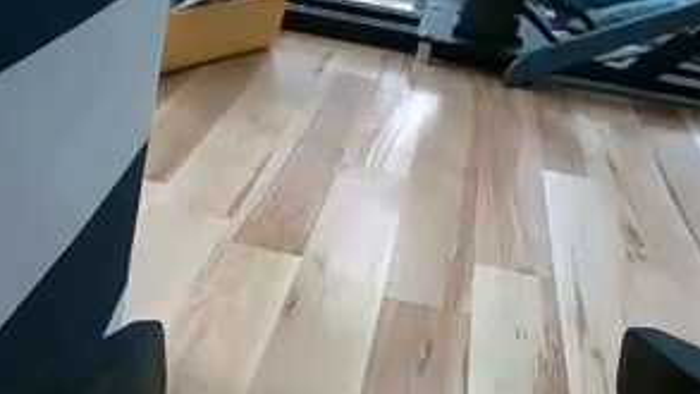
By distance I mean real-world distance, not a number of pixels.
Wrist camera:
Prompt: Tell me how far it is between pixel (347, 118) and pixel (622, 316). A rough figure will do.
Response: 0.28 m

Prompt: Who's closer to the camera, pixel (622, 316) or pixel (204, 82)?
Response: Pixel (622, 316)

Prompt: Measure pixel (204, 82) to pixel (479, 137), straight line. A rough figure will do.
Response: 0.22 m

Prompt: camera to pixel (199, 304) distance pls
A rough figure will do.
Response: 0.36 m

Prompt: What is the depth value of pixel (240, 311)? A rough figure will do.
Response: 0.36 m

